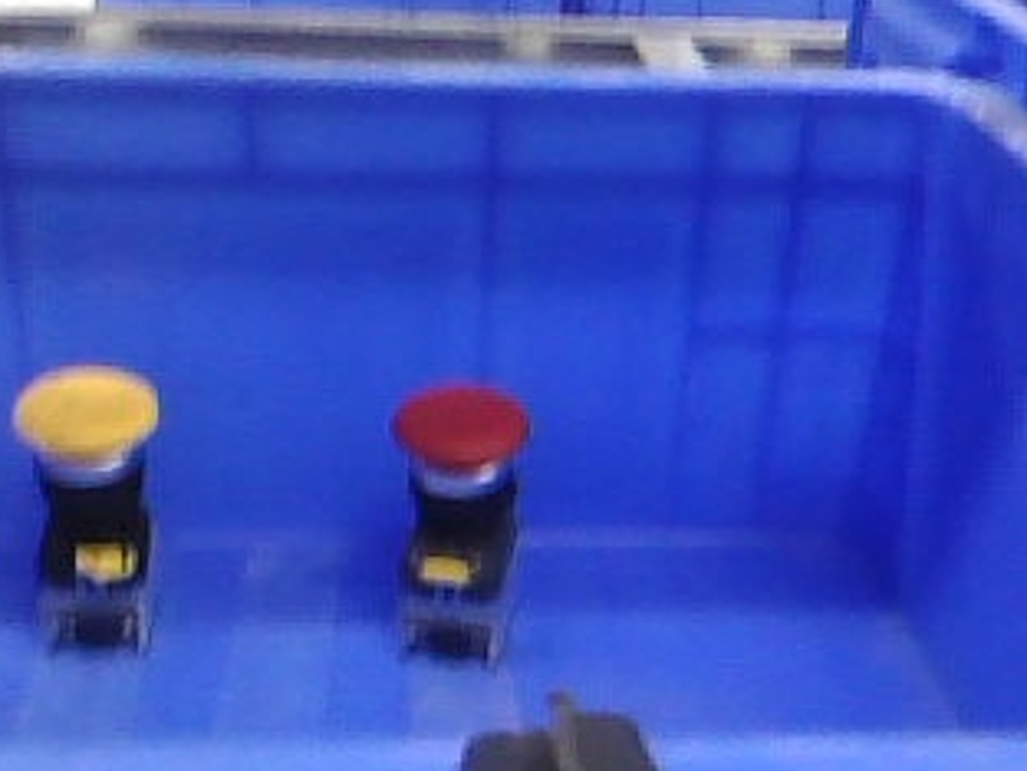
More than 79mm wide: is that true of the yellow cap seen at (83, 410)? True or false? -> False
